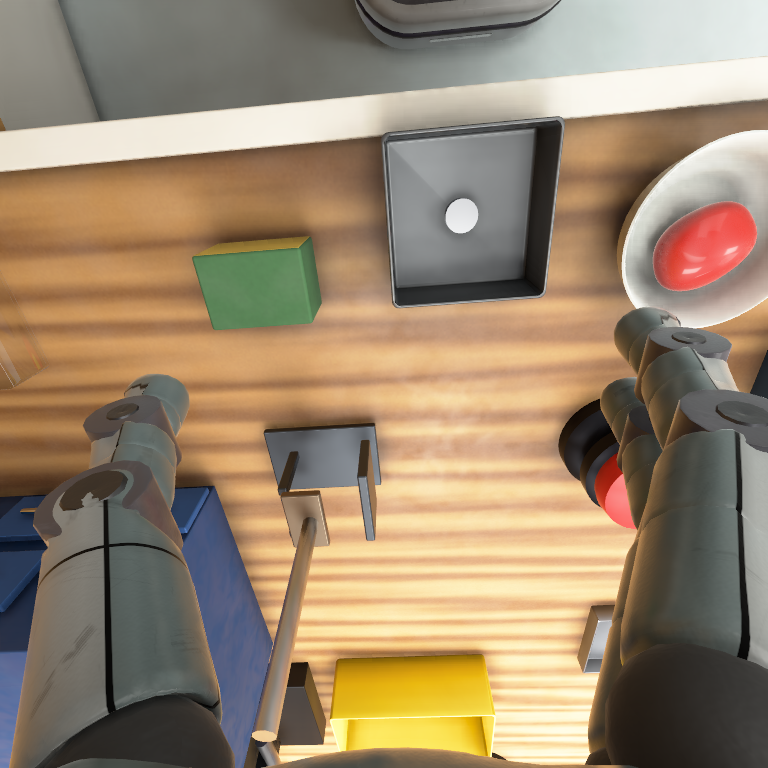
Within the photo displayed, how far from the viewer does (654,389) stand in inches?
3.42

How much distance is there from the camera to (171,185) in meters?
0.355

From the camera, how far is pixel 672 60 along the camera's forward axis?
1019 mm

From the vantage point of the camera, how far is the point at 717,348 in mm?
89

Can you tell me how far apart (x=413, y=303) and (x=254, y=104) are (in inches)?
41.44

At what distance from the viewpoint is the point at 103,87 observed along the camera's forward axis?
1059 millimetres

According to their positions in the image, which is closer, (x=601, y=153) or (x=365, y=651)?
(x=601, y=153)

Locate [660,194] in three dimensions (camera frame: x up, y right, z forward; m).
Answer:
(0.162, 0.237, 0.348)

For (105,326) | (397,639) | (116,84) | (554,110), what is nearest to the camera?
(554,110)

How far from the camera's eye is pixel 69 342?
429 mm

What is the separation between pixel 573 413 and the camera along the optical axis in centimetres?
46.4

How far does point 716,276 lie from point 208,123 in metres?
0.435

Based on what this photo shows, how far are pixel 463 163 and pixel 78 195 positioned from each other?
1.112 ft

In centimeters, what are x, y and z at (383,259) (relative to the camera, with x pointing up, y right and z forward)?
(11.8, 0.0, 38.4)

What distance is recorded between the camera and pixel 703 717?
3.3 centimetres

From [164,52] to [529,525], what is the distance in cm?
135.8

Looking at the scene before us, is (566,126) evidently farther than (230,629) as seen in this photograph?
No

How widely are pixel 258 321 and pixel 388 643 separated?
61.2cm

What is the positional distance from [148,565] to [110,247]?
417 mm

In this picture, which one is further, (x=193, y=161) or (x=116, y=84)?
(x=116, y=84)

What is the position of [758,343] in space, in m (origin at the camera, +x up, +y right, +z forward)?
(0.042, 0.388, 0.420)

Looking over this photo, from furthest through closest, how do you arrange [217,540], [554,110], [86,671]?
[217,540] > [554,110] > [86,671]

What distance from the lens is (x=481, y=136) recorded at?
33.2cm
